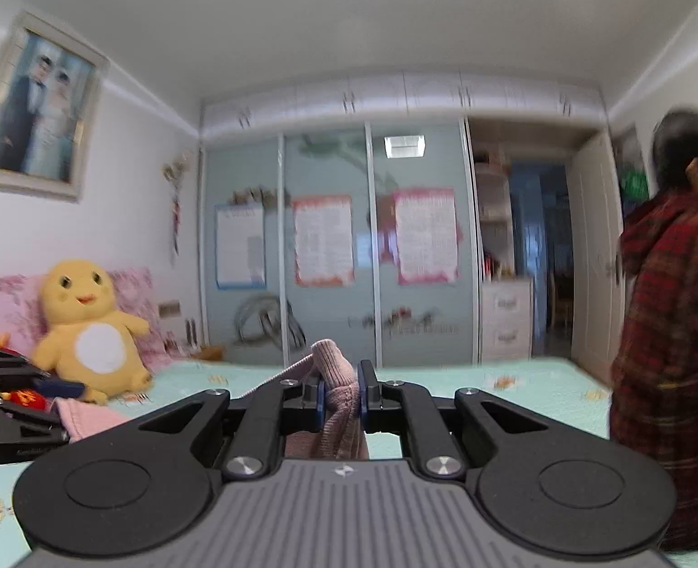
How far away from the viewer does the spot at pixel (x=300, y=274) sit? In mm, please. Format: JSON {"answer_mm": 2408}
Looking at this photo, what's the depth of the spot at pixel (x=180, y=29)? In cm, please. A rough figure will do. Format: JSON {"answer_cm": 149}
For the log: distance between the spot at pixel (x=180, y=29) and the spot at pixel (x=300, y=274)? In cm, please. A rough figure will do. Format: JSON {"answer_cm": 194}
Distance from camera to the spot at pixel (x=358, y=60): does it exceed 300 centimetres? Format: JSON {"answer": false}
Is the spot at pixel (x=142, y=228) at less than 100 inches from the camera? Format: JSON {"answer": true}
